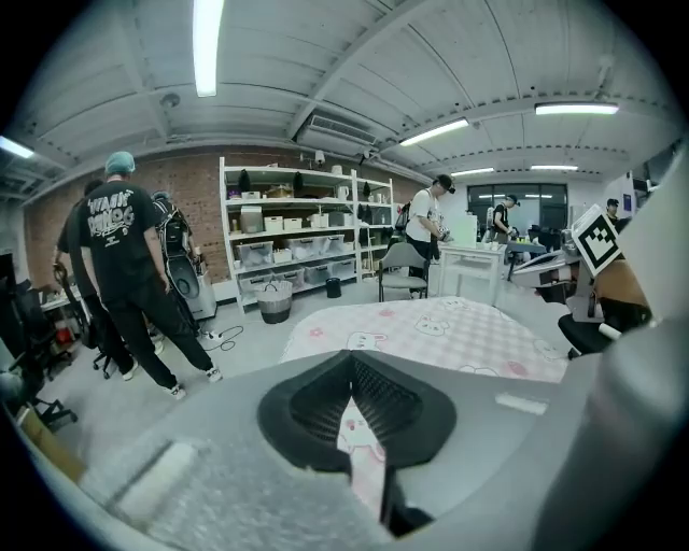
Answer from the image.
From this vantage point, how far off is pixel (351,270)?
About 2.83 meters.
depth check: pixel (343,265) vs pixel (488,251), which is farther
Pixel (343,265).
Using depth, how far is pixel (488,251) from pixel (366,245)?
About 2.15 meters.
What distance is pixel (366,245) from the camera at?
About 3.08 meters.
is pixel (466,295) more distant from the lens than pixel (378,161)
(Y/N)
N.
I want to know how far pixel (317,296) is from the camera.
About 2.45 meters.
